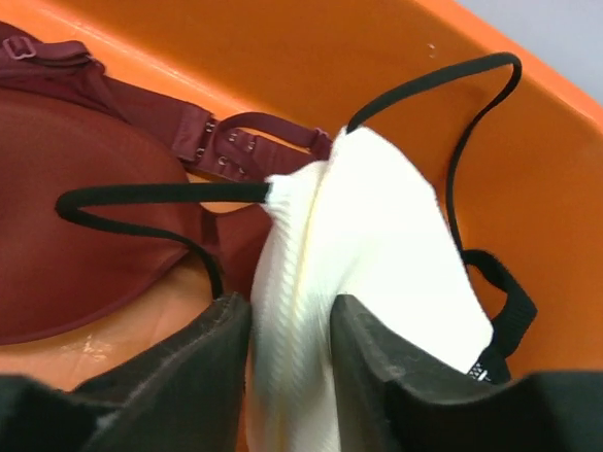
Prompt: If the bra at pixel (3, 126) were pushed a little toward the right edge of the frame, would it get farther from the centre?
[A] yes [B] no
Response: B

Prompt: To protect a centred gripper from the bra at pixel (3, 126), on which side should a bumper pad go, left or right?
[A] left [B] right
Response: A

